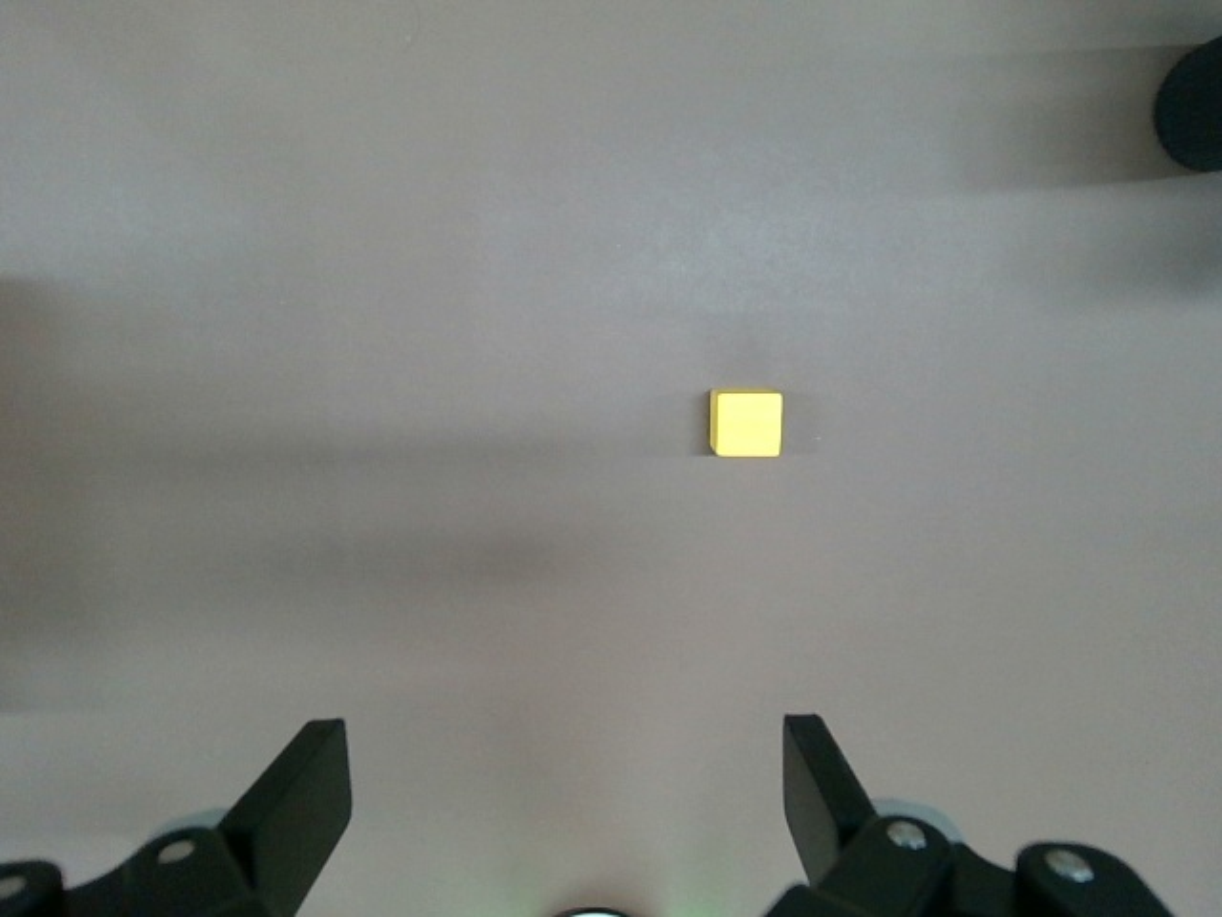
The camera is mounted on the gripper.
Find the true width of the block @ [747, 426]. (in mm)
56
